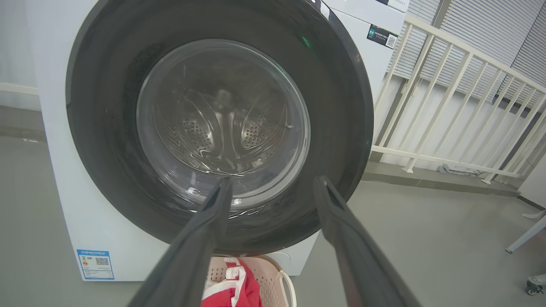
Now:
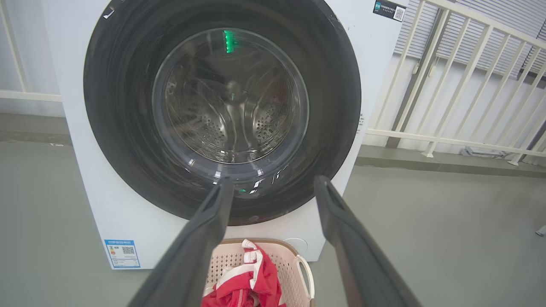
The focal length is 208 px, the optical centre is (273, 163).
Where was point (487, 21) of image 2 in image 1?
[467, 48]
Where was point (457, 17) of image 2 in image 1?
[440, 42]
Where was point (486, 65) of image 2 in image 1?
[465, 89]
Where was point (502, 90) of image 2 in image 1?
[479, 112]
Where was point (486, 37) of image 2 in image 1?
[466, 63]
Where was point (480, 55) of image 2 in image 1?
[460, 79]
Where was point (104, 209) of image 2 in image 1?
[78, 218]
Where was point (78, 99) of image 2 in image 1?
[57, 101]
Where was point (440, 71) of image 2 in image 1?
[423, 92]
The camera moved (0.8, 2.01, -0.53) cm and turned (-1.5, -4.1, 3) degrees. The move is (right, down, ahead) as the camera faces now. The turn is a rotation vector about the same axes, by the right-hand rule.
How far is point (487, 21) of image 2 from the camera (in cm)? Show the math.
Same point in image 1: (467, 48)
Lens distortion: too large to triangulate
Estimated depth ≈ 118.6 cm
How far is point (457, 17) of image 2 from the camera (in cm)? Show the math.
Same point in image 1: (440, 42)
Lens distortion: too large to triangulate
Estimated depth ≈ 118.8 cm
